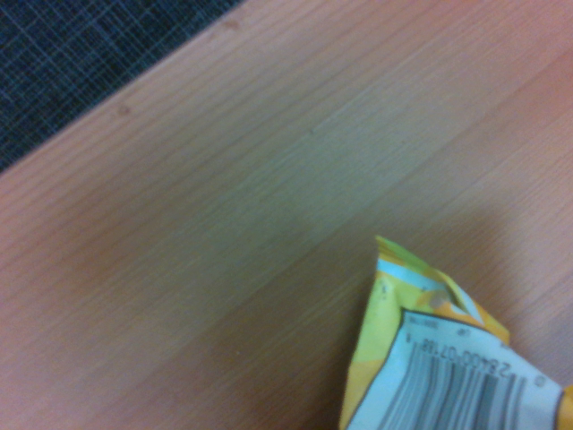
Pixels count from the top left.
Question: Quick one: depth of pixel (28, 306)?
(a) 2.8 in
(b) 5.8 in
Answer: b

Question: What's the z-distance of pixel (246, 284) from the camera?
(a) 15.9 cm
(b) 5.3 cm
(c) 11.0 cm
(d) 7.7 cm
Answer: a

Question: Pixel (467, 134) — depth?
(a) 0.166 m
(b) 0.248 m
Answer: a

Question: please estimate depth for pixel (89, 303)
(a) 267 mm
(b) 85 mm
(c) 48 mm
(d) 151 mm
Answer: d

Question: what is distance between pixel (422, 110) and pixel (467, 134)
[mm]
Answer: 17 mm

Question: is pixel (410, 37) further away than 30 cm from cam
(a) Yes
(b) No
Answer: b

